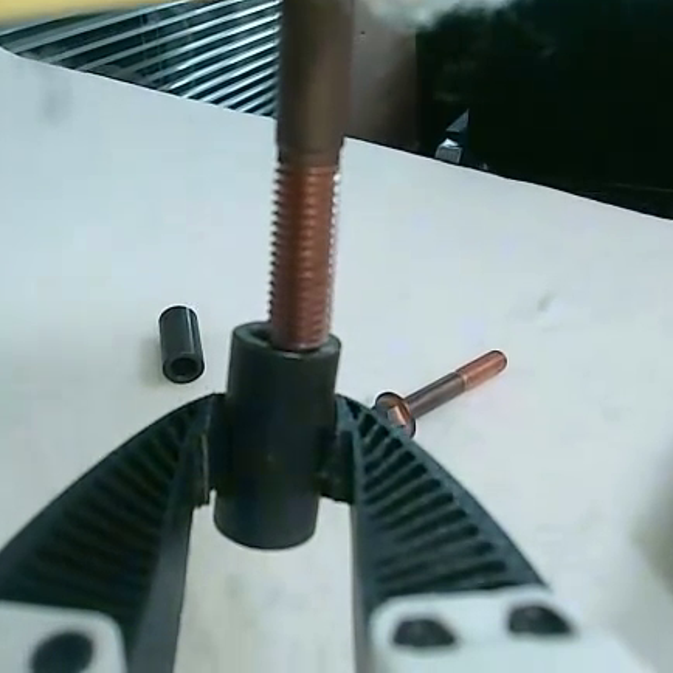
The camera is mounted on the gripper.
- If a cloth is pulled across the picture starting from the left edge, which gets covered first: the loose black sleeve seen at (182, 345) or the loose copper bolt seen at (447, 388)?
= the loose black sleeve
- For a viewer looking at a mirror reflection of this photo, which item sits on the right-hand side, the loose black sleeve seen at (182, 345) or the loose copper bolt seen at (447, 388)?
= the loose black sleeve
